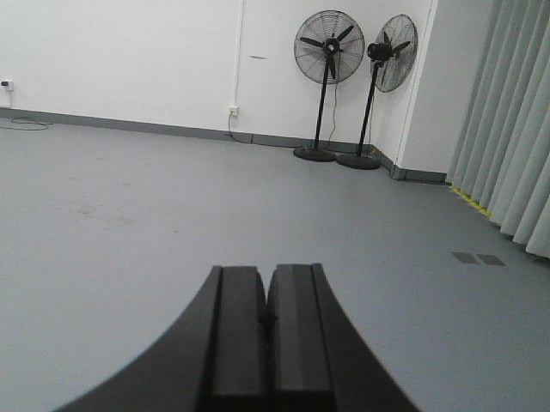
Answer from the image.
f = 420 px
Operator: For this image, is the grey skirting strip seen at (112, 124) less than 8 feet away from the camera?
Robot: no
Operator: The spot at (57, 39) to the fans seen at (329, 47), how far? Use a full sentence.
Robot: A straight line from the spot at (57, 39) to the fans seen at (329, 47) would be 7.7 feet long.
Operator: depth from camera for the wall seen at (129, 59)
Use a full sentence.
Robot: The distance between the camera and the wall seen at (129, 59) comes out to 12.4 feet.
